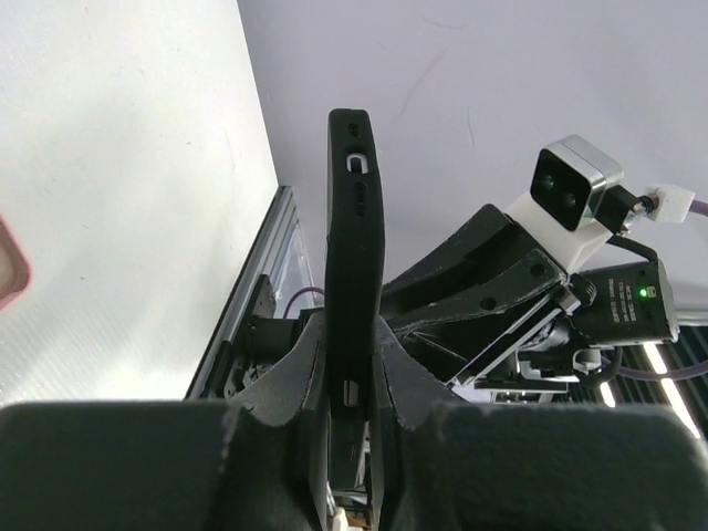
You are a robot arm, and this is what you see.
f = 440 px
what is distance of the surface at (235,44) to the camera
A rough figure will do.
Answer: 50 centimetres
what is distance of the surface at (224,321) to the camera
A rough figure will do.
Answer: 49 centimetres
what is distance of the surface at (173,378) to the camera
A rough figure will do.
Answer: 39 centimetres
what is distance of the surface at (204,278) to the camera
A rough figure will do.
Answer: 44 centimetres
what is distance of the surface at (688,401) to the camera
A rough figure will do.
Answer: 268 centimetres
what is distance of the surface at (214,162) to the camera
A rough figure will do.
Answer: 46 centimetres
